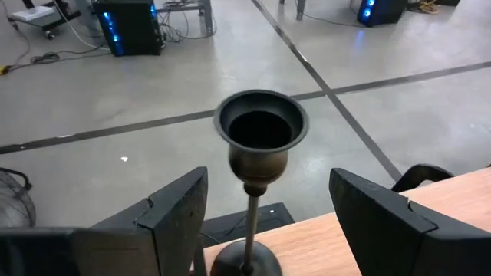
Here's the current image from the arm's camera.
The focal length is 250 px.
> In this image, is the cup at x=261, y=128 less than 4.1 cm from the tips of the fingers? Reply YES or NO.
YES
